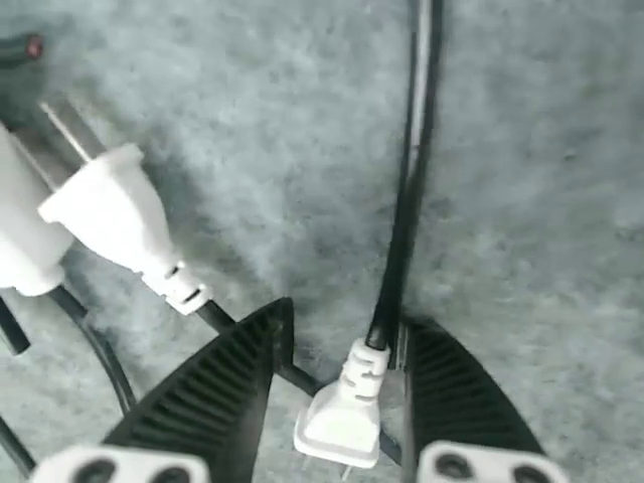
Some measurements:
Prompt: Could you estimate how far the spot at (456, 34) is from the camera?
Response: About 87mm from the camera.

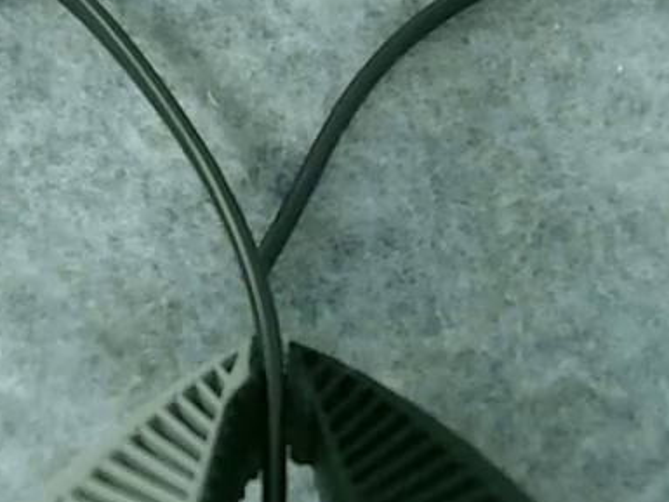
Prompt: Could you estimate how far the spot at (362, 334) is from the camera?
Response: About 143mm from the camera.

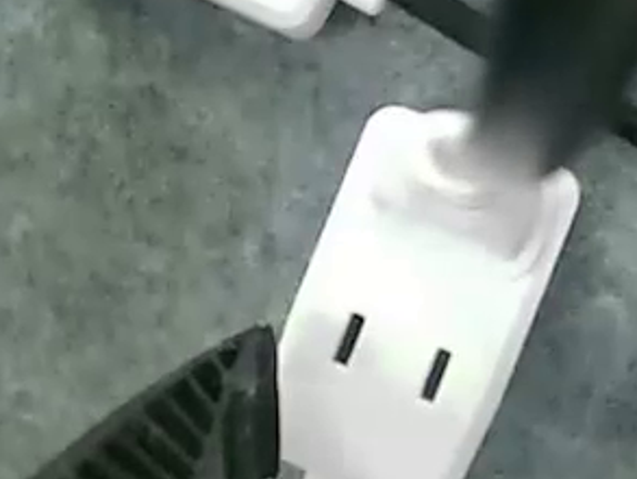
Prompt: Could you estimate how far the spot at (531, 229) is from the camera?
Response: About 125mm from the camera.

